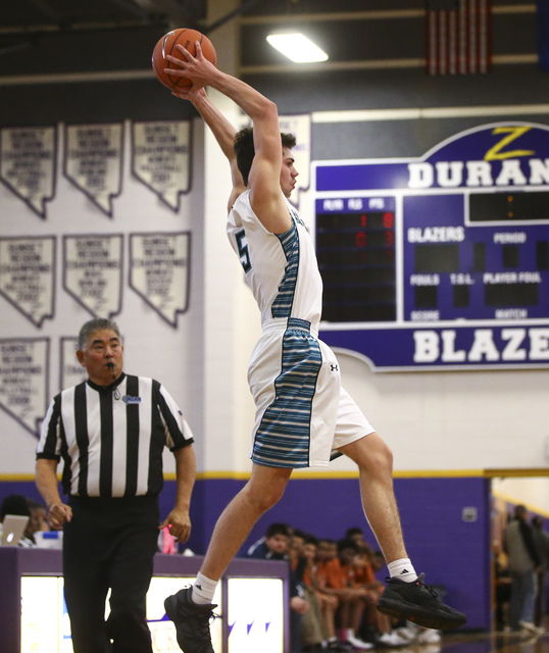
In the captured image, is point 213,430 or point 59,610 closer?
point 59,610

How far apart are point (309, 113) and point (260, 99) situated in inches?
599

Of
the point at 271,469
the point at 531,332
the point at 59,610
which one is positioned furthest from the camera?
the point at 531,332

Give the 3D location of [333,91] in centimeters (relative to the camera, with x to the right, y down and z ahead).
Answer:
(74, -295, 2145)

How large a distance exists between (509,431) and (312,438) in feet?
47.8

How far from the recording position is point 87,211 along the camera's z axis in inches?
869

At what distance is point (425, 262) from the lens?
20124 millimetres

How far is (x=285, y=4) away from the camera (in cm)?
2185

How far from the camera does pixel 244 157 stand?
6.89 meters

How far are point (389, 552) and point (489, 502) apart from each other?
14.6m

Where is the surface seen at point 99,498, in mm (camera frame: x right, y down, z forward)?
(-802, 788, 7825)

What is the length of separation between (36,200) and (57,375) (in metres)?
2.35

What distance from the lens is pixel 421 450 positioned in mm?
20531

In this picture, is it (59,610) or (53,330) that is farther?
(53,330)

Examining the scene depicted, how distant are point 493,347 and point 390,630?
3.54 meters

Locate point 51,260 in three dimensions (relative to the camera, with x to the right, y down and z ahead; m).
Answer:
(-2.88, -0.85, 22.08)

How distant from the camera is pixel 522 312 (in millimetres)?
20002

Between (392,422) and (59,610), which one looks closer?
(59,610)

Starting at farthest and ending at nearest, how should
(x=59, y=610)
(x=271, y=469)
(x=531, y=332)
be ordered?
(x=531, y=332)
(x=59, y=610)
(x=271, y=469)

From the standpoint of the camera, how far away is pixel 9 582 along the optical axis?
883cm

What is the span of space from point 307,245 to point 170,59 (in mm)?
917

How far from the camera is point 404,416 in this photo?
2063 centimetres

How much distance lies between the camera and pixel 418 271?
20124 mm
